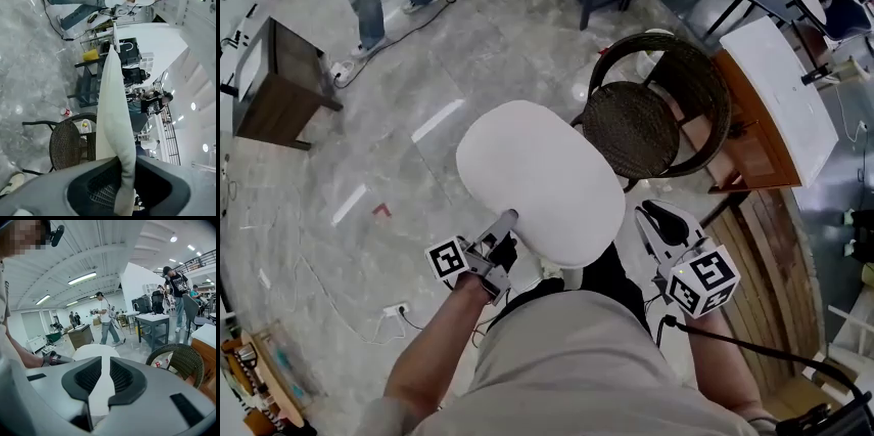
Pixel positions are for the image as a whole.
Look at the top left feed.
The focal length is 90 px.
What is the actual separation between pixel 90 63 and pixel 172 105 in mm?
7661

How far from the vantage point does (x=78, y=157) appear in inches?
29.83

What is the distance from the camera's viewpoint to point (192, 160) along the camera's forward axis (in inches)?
168.18

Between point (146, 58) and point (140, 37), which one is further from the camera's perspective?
point (146, 58)

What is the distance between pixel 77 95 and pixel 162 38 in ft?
10.72

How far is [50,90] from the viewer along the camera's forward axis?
1.07 m

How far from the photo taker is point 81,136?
3.103 feet

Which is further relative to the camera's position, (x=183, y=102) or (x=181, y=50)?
(x=183, y=102)

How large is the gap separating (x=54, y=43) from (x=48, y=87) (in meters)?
0.64

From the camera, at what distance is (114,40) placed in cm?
183.6

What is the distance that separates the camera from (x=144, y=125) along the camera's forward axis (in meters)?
1.30

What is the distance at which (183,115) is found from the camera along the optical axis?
17.936ft

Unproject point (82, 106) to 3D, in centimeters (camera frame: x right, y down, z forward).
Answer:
(-44.9, -2.3, 167.1)

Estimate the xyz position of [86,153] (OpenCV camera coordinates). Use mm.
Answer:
(-228, 447, 892)

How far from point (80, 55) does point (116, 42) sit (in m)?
0.82

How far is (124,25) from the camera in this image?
2093 millimetres

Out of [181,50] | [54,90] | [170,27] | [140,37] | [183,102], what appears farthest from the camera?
[183,102]

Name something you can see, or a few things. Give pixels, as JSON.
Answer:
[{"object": "cushion", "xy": [110, 96]}]
